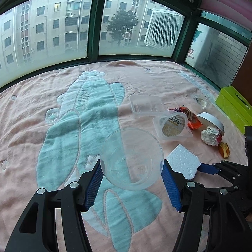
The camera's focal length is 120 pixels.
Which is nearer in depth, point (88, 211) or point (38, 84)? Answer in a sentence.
Comparing point (88, 211) with point (38, 84), the nearer to the camera is point (88, 211).
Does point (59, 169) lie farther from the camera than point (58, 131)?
no
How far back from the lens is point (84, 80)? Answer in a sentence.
Point (84, 80) sits 377 mm from the camera.
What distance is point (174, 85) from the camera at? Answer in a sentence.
Looking through the camera, point (174, 85) is about 446 mm away.
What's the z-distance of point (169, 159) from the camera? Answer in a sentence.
The z-distance from the camera to point (169, 159) is 193 mm.
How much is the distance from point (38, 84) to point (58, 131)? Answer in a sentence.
The real-world distance between point (38, 84) and point (58, 131) is approximately 279 mm.
